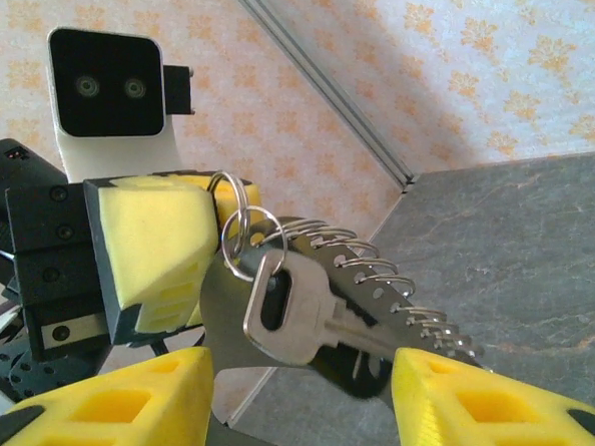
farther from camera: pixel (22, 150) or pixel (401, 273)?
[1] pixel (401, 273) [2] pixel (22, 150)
[1] pixel (401, 273)
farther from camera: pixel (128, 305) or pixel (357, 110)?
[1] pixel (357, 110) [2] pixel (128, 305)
[1] pixel (357, 110)
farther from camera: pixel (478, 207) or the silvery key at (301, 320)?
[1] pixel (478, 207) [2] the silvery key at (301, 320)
[1] pixel (478, 207)
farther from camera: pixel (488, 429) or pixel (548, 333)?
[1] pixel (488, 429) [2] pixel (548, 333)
[2] pixel (548, 333)
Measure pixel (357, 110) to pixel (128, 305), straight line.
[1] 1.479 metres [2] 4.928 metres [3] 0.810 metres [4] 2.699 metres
[3] 0.810 metres
